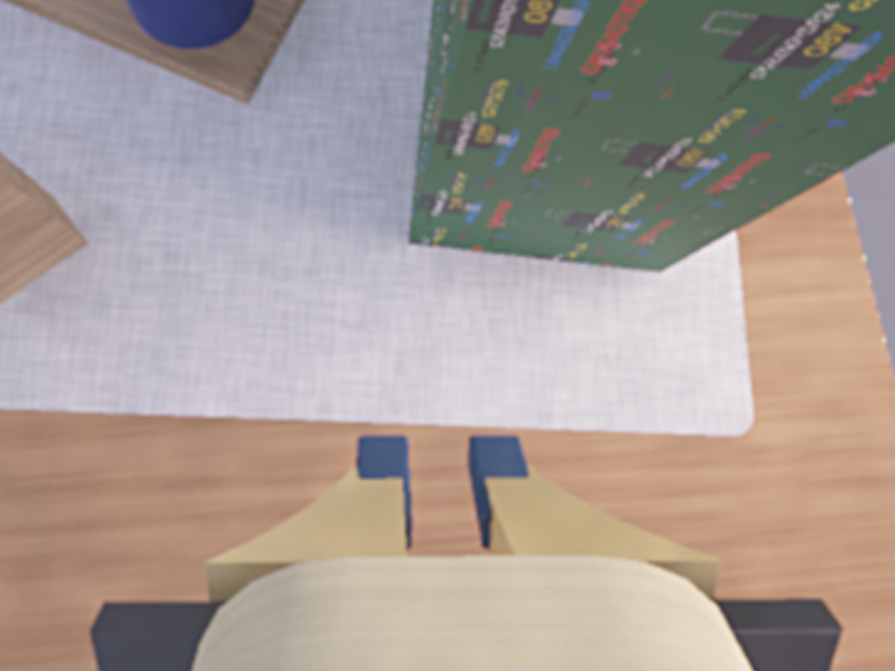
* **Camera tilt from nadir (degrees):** 12 deg
